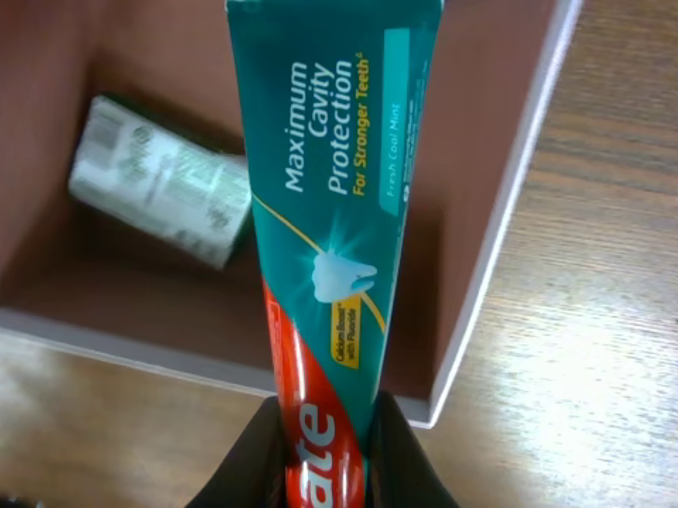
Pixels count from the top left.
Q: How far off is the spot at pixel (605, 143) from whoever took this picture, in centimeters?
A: 22.1 cm
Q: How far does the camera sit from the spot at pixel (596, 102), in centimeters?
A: 21.5 cm
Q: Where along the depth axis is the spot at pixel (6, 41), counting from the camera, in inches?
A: 6.6 in
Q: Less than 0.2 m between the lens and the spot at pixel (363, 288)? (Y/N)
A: Y
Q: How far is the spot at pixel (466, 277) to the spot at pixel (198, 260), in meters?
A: 0.153 m
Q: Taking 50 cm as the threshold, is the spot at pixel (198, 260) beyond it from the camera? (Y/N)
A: N
